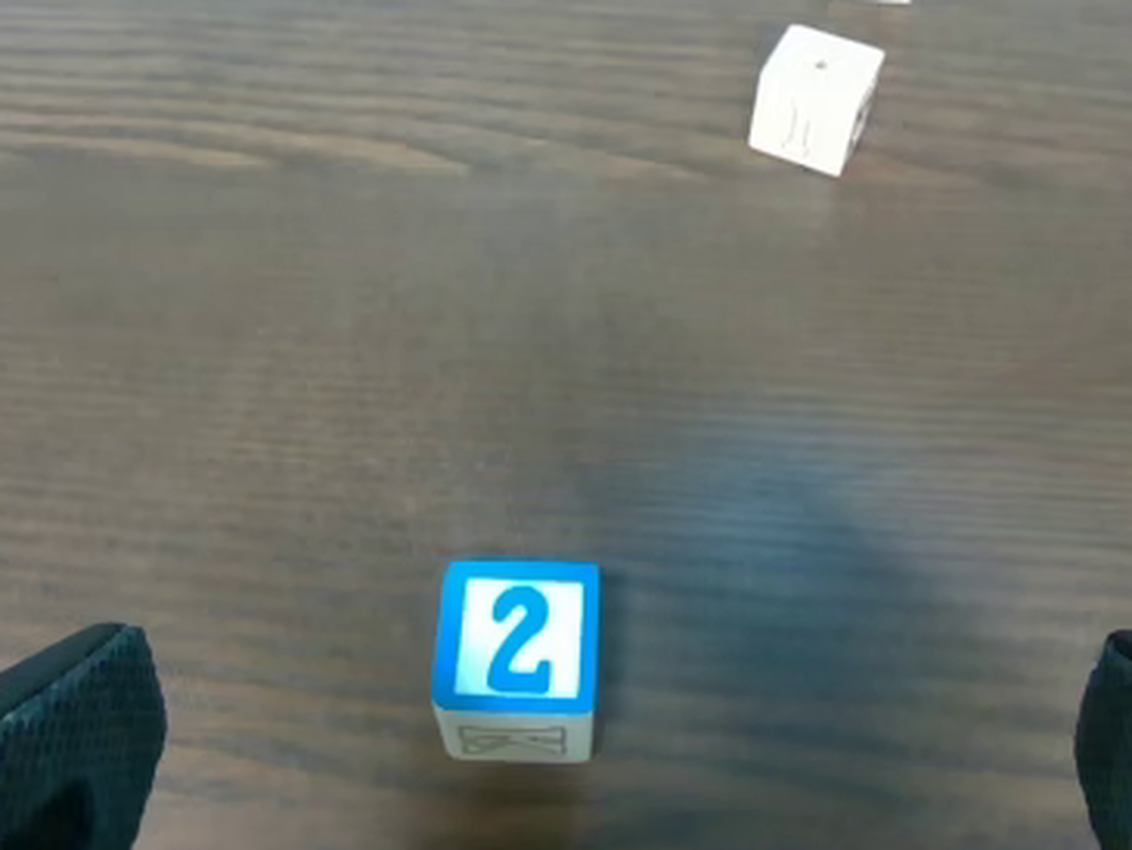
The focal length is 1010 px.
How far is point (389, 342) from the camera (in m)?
0.268
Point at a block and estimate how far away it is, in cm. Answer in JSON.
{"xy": [519, 603], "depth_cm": 19.0}
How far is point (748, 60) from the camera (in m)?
0.349
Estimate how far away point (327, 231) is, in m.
0.293
